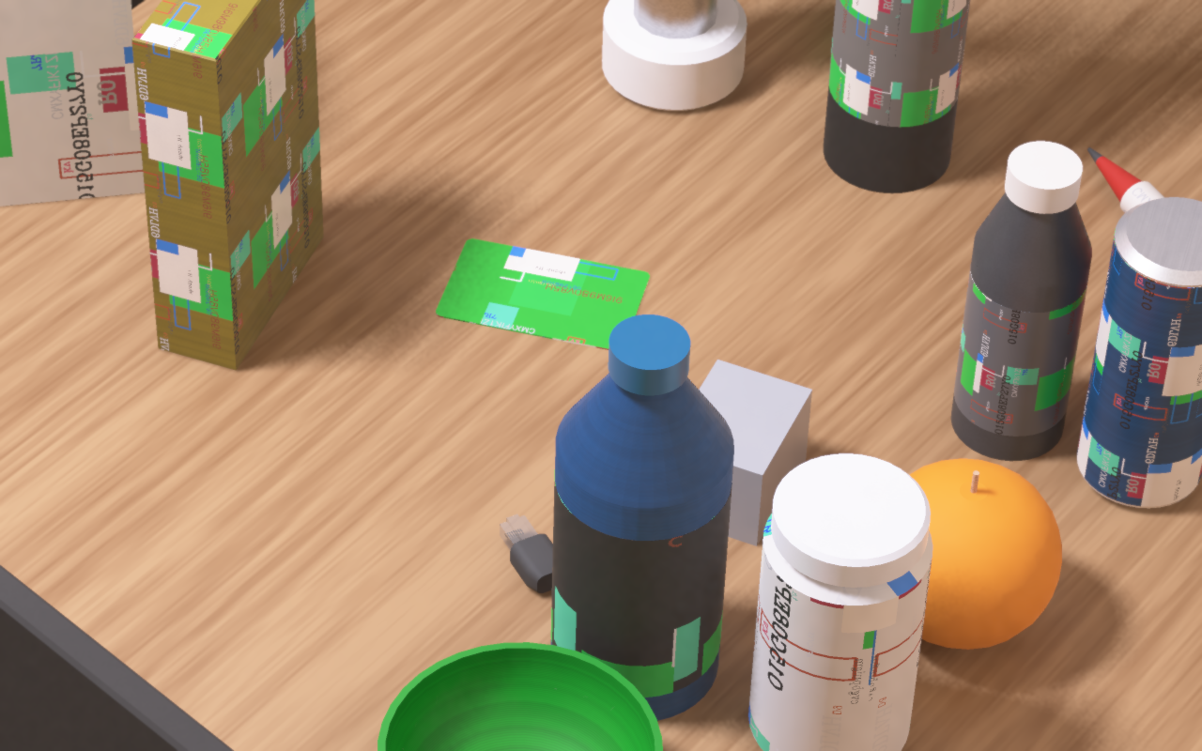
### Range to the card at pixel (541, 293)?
~1.55m.

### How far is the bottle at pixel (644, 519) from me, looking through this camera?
~1.29m.

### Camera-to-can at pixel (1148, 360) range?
~1.40m.

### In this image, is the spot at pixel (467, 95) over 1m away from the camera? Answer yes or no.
Yes.

